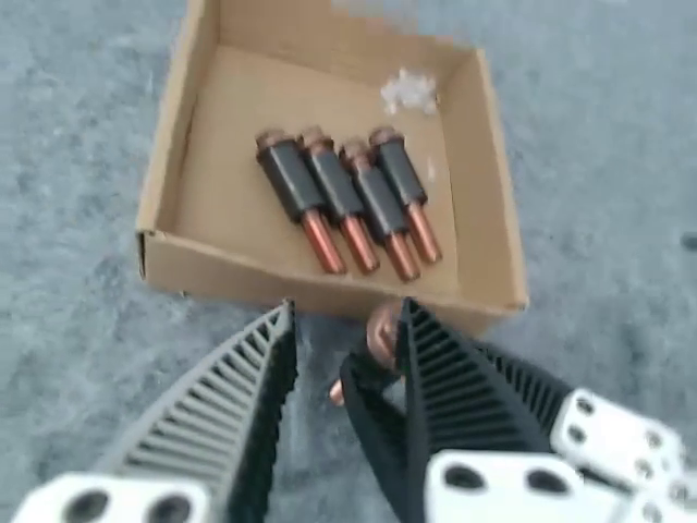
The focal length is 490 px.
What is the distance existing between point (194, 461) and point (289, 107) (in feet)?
0.714

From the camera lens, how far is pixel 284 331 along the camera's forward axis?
0.380 feet

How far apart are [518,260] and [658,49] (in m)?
0.358

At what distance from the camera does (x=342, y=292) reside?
188 mm

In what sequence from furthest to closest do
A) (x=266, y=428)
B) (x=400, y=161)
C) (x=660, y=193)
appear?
1. (x=660, y=193)
2. (x=400, y=161)
3. (x=266, y=428)

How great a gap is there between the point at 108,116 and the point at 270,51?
0.095 m

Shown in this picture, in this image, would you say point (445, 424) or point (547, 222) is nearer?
point (445, 424)

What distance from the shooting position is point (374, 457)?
14.5cm

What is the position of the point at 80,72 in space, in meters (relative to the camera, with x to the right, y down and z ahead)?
(-0.128, -0.091, 0.236)

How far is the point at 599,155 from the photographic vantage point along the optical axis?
340 millimetres

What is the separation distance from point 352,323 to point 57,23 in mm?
209

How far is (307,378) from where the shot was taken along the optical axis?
20.1cm

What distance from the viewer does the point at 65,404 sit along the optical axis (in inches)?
6.68

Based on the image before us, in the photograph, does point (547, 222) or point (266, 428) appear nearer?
point (266, 428)

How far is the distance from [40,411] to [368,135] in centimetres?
19.9

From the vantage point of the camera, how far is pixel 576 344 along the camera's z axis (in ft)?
0.840

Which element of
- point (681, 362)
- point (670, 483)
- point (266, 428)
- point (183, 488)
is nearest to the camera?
point (183, 488)

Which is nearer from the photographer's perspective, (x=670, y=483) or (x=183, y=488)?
(x=183, y=488)

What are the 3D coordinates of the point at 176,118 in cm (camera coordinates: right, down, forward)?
(-6.5, -5.5, 18.9)

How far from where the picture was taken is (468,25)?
1.183 ft

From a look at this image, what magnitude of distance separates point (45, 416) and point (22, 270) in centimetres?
5.7

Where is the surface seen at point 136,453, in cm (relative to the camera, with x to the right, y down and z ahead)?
(-3.4, 3.1, 8.1)

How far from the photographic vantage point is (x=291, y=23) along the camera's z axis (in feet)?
0.855
